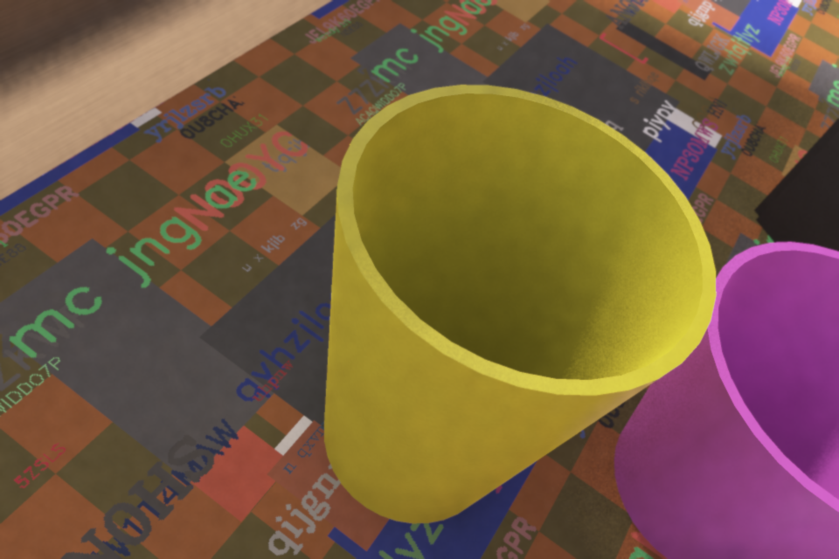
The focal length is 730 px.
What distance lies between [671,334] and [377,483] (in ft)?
0.291

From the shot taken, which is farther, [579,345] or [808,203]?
[808,203]

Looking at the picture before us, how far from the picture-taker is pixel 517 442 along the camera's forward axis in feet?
0.487

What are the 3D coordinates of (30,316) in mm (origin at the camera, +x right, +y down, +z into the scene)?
(-121, 12, 226)

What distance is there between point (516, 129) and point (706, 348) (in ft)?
0.237

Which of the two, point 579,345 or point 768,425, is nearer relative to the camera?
point 579,345

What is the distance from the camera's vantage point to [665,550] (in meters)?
0.227

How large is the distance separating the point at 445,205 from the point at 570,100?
0.192 meters

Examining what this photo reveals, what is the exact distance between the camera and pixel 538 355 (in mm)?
212

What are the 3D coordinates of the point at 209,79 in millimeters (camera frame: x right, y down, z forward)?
(-89, -85, 307)

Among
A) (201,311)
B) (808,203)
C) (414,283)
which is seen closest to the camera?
(414,283)

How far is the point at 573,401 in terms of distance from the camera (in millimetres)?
128

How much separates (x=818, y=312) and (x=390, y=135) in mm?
150

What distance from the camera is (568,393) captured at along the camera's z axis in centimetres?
12.5

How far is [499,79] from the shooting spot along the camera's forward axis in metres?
0.356

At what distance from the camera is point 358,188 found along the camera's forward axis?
155mm

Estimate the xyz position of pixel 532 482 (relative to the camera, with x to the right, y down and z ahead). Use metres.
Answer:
(0.036, 0.065, 0.234)

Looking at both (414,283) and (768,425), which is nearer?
(414,283)

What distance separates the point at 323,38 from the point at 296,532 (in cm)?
22.9

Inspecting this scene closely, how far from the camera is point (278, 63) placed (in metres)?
0.323

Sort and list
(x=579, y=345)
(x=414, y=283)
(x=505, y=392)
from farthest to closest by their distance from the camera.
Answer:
(x=414, y=283), (x=579, y=345), (x=505, y=392)

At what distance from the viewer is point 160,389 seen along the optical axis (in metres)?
0.222

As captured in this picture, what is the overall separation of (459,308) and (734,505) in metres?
0.092
